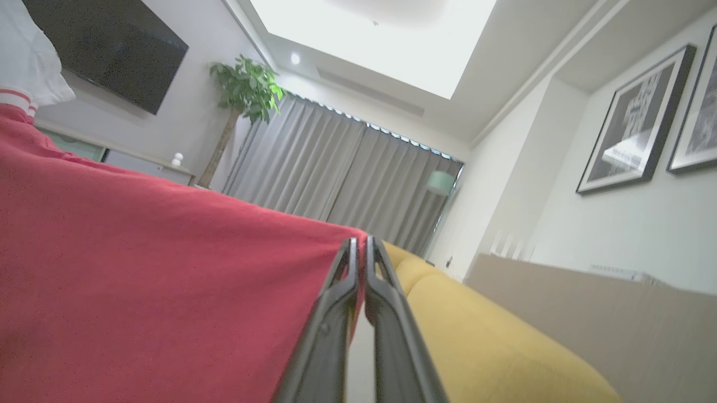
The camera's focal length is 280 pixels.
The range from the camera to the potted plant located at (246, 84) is 302 centimetres.
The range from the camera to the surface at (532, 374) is 48 centimetres.
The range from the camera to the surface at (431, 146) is 366 centimetres.
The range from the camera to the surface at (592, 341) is 66 centimetres.
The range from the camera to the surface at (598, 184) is 126 centimetres.
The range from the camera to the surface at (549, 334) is 82 centimetres.
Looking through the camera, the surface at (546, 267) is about 99 centimetres away.
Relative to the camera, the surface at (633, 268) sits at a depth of 93 centimetres.
